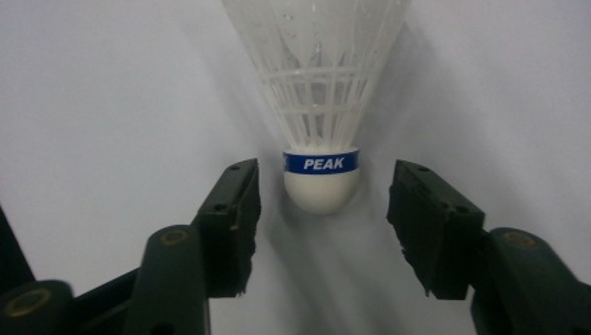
Operator: What's the as-the-crow-flies distance from the spot at pixel (357, 272) to the spot at pixel (301, 228)? (Unit: centimetres)
Robot: About 2.8 centimetres, straight-line.
Operator: What's the z-distance of the spot at pixel (301, 228) from the camera? (Unit: centimetres)
Robot: The depth is 12.0 centimetres.
Operator: Looking at this photo, is the spot at pixel (441, 247) or the spot at pixel (109, 30) farther from where the picture was taken?
Robot: I think the spot at pixel (109, 30).
Operator: Need depth of the spot at pixel (112, 150) from the camera. (Unit: centimetres)
Robot: I'd estimate 12.4 centimetres.
Operator: Kindly provide the distance between the spot at pixel (152, 108) and the spot at pixel (441, 247). (Unit: centimetres)
Robot: It's about 11.5 centimetres.
Operator: Distance of the spot at pixel (152, 108) from the lens? (Unit: centimetres)
Robot: Its depth is about 12.4 centimetres.
Operator: what's the real distance the spot at pixel (424, 108) to the spot at pixel (109, 30)
(Unit: centimetres)
Robot: 13.3 centimetres
Operator: The spot at pixel (357, 272) — depth? (Unit: centimetres)
Robot: Around 11.9 centimetres.
